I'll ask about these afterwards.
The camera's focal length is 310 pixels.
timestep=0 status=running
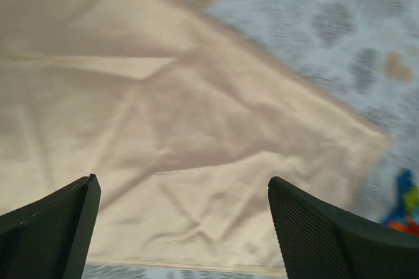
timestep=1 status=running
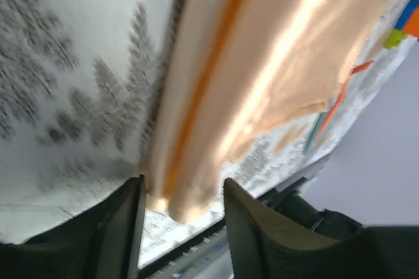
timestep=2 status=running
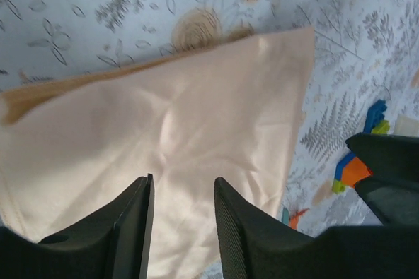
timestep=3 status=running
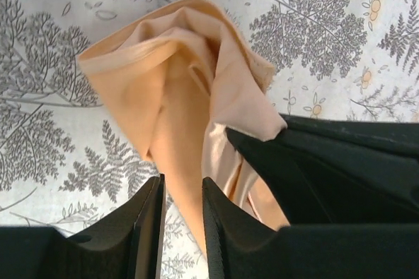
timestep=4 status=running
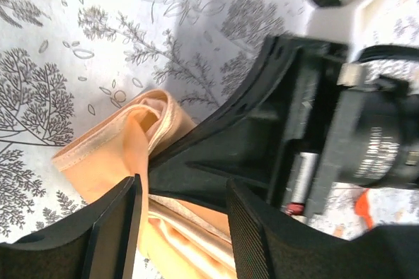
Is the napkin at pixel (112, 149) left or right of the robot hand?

Left.

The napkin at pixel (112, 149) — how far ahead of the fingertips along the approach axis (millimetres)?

25 millimeters.

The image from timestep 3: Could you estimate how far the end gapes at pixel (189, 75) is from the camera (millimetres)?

163 millimeters.

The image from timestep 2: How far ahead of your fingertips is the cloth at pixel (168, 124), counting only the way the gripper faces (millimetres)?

55 millimeters.

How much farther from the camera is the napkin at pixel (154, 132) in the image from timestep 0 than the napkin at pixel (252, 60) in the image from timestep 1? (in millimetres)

168 millimeters.

